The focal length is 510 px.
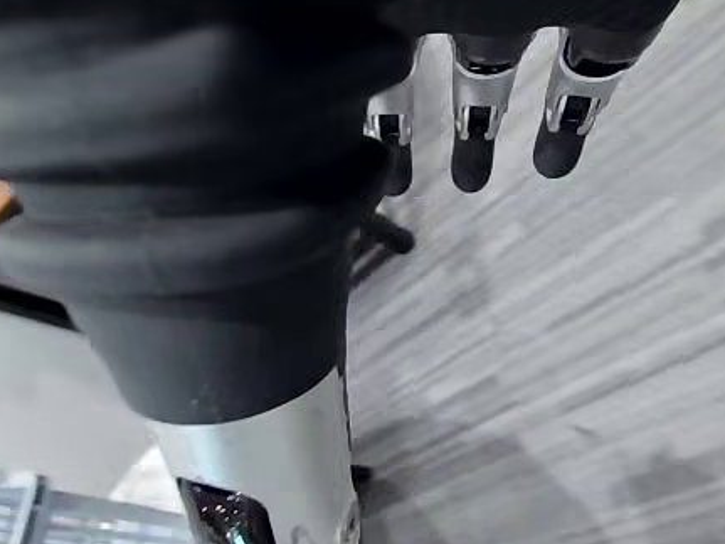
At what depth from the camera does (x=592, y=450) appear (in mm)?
683

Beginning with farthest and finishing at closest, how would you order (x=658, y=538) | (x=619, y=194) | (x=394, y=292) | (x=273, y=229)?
1. (x=394, y=292)
2. (x=619, y=194)
3. (x=658, y=538)
4. (x=273, y=229)

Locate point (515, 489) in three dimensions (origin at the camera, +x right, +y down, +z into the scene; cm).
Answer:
(23.6, 33.5, 75.4)

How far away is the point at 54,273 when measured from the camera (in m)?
0.064

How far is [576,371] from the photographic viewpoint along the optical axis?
0.750 m

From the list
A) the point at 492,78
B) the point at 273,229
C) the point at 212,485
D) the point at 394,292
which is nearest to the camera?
the point at 273,229

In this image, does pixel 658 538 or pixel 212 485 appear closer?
pixel 212 485

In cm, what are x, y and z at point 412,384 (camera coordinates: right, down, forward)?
(10.3, 22.8, 101.3)

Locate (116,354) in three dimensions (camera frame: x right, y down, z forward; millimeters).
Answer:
(-35, 12, 75)

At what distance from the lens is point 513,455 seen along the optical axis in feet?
2.554

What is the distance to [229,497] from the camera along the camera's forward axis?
8.9 centimetres

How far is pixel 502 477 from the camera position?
78.0 cm

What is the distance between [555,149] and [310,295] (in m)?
0.138

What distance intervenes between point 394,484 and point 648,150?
0.738m

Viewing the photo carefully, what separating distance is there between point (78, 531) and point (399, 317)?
763 millimetres

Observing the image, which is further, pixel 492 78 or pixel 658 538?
pixel 658 538

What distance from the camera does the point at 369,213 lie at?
0.072 m

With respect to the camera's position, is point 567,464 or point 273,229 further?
point 567,464

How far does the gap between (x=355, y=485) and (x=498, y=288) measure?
1.635 ft

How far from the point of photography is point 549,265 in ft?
2.833

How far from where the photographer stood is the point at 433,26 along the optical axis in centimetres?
6.7

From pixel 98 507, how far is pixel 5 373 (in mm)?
784

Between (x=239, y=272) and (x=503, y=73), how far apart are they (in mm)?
135
